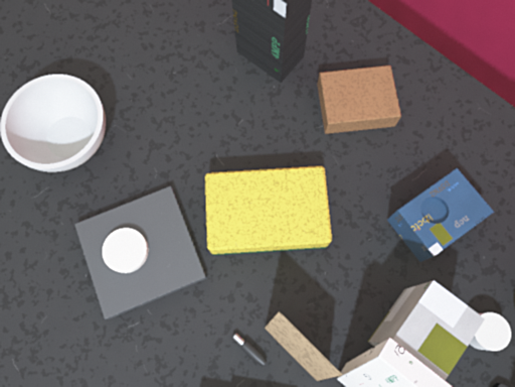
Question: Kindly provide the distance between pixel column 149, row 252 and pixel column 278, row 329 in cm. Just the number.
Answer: 13.0

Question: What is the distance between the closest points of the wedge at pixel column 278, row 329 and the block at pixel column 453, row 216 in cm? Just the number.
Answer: 12.1

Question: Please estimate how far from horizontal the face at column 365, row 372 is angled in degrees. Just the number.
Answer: 72

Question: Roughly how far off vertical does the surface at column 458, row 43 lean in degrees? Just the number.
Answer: 0

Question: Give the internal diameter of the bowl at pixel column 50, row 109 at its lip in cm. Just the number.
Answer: 8.1

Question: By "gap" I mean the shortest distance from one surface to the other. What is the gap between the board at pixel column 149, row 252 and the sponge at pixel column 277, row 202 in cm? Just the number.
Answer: 1.2

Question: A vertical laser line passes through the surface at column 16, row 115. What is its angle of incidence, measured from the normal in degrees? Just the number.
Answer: 77

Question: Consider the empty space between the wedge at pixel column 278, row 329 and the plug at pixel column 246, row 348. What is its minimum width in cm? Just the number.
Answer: 1.7

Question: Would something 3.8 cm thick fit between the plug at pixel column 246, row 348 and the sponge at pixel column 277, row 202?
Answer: Yes.

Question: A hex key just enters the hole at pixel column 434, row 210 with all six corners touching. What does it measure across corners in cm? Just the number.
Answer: 2.3

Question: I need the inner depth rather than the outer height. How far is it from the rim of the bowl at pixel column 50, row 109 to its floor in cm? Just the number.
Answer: 3.7

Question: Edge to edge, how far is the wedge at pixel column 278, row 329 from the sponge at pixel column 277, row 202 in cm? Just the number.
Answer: 5.5

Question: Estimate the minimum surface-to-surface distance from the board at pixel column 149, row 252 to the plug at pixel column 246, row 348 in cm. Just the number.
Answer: 5.3

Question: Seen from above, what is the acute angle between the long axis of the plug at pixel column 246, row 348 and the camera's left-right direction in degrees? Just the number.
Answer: 42

